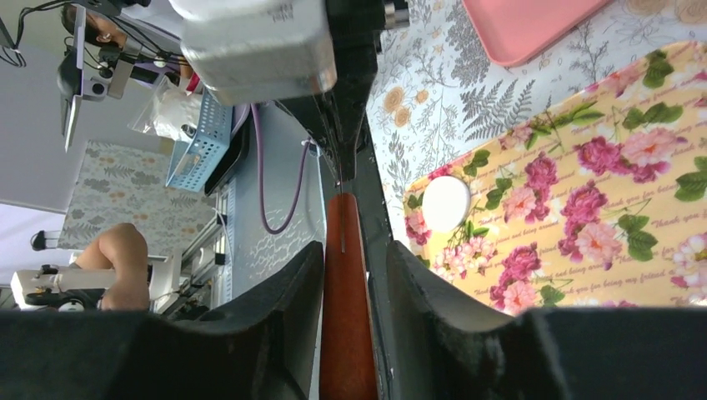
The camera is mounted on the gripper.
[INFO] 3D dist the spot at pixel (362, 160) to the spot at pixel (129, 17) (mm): 329
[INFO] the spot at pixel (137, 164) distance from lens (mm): 2246
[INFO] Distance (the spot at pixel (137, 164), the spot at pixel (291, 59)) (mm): 2547
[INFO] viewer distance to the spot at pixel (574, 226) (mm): 304
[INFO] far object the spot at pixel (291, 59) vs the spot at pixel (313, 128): spot at pixel (313, 128)
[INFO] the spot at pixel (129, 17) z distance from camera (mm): 371
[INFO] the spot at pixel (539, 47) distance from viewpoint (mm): 363
